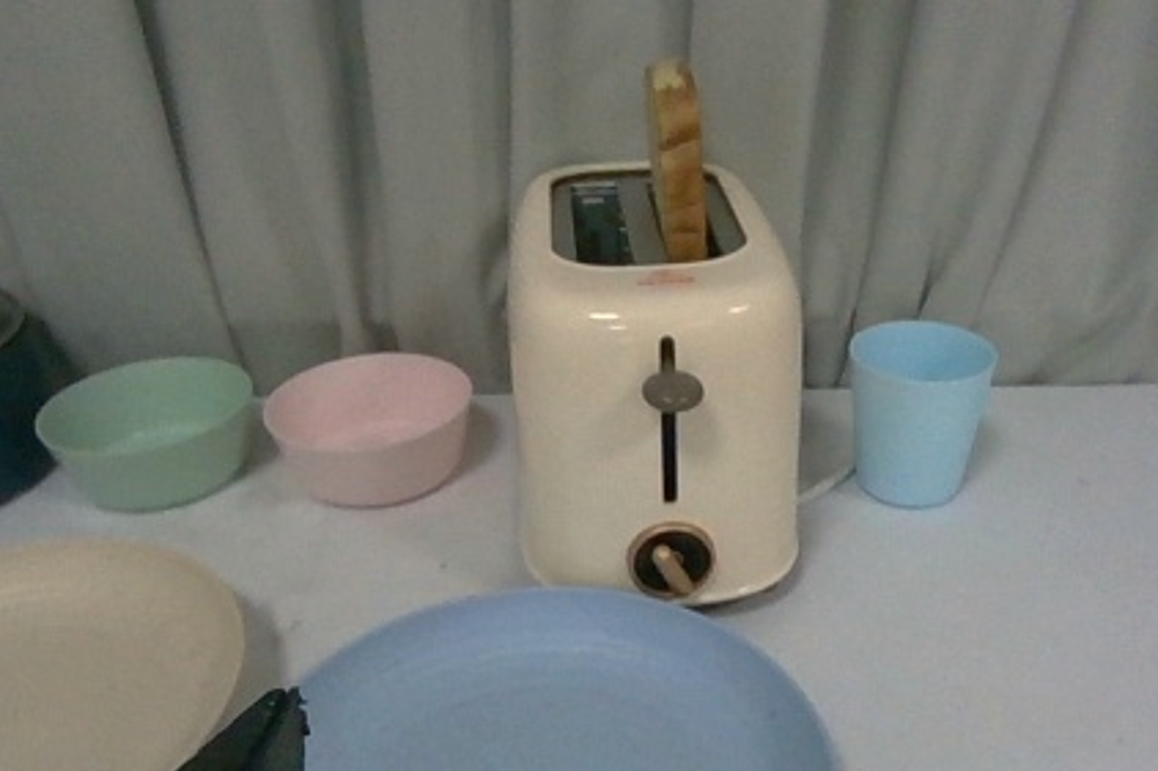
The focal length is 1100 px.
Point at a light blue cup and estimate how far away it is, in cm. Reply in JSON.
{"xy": [928, 445], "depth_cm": 57.3}
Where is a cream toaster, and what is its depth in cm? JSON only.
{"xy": [654, 363], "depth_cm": 44.7}
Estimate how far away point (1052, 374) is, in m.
0.716
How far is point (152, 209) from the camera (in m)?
0.635
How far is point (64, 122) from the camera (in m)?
0.600
